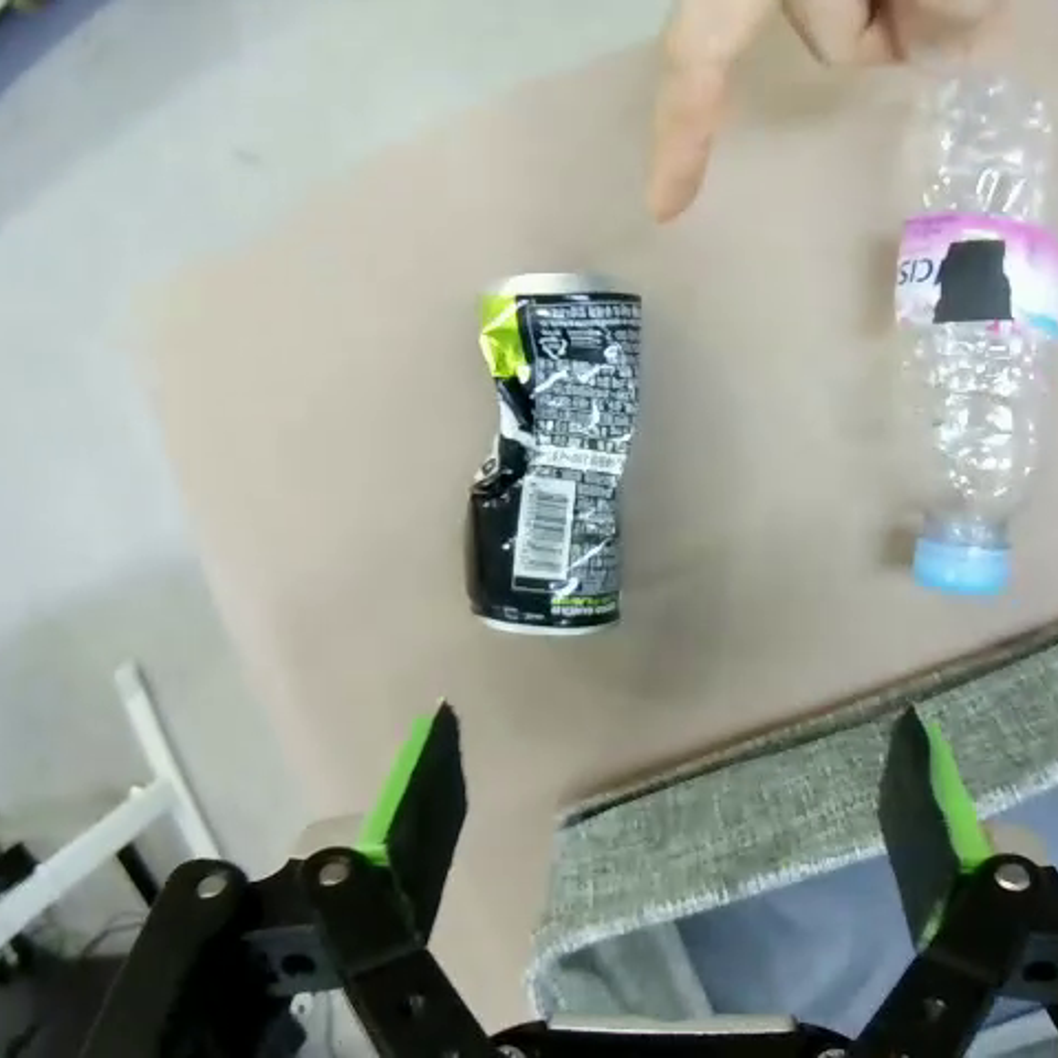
To grasp the dark can at (552, 452), what opening width is needed in cm? A rough figure will do. Return JSON.
Answer: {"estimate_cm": 4}
The dark can at (552, 452) — how long is it in cm? A rough figure will do. Return JSON.
Answer: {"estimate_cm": 11}
If you measured straight from the pink-labelled bottle at (981, 331) to the dark can at (552, 452) with a ruler, what would you get in cm? A rough figure will do. Return JSON.
Answer: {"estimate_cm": 13}
I want to know how far the pink-labelled bottle at (981, 331) is from the camera. [cm] A rough figure will do. Return JSON.
Answer: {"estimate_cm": 21}
